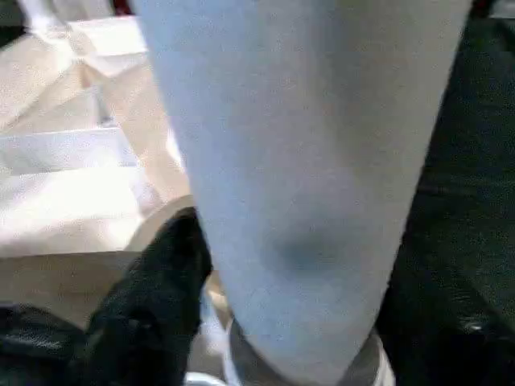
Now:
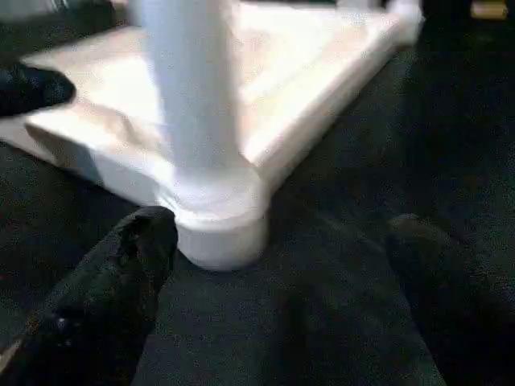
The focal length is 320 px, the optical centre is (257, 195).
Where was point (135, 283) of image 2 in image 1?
on the gripper
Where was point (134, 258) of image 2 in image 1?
on the gripper
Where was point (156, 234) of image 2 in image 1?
on the gripper
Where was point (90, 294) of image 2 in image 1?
on the gripper
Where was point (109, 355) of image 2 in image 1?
on the gripper
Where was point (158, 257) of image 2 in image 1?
on the gripper
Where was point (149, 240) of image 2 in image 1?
on the gripper
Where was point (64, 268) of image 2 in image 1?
out of view
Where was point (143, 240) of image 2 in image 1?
on the gripper
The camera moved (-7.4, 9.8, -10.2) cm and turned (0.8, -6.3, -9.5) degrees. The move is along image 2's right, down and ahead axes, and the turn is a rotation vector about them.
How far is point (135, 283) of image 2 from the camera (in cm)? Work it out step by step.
Same point in image 1: it moves with the camera, so can't triangulate
Depth by eye ≈ 7.0 cm
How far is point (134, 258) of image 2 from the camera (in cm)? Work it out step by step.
Same point in image 1: it moves with the camera, so can't triangulate
Depth by eye ≈ 7.2 cm
